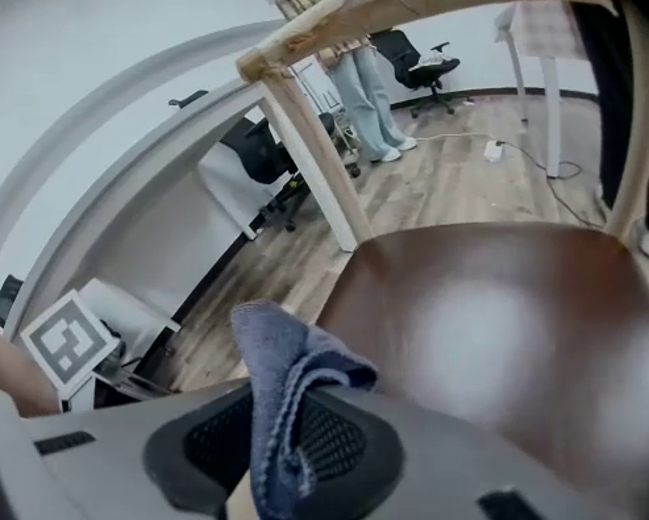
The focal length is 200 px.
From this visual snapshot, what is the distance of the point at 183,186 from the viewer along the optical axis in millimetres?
1084

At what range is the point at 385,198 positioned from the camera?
3.560 feet

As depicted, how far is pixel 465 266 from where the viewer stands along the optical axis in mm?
192

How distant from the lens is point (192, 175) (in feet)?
3.673

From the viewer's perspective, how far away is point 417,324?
0.176 m

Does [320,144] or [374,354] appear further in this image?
[320,144]

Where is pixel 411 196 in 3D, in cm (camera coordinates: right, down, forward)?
(44.4, -32.1, 99.5)

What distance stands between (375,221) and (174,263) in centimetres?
127.7

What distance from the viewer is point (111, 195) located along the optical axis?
0.802 feet

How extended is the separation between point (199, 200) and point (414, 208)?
130.3 cm

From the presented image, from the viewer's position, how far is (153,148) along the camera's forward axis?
0.290 m

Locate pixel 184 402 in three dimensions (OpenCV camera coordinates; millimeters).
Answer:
(-53, 56, 54)

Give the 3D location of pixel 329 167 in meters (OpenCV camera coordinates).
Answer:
(0.008, -0.103, 0.218)

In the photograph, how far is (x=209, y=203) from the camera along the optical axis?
124.9 centimetres

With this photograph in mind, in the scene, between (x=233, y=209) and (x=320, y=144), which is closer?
(x=320, y=144)

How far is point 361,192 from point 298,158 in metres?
0.679

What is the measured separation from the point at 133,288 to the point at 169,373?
1.968 feet

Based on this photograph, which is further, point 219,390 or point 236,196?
point 236,196

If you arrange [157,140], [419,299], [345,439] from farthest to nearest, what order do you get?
[157,140], [419,299], [345,439]

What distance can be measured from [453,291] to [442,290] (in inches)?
0.40

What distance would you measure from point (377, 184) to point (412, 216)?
0.418 metres

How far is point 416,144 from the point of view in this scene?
138.6 cm

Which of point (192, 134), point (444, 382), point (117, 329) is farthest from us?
point (117, 329)
